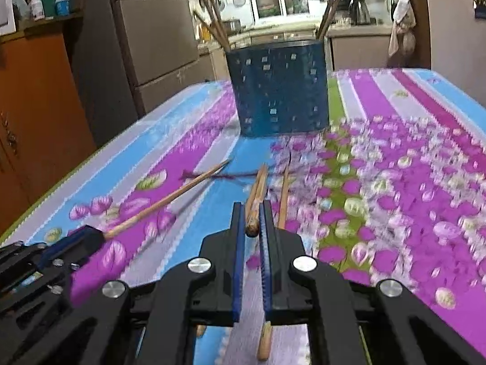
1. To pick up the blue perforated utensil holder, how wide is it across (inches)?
Around 5.7 inches, I'd say.
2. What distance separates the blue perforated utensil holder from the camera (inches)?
I'd estimate 15.5 inches.
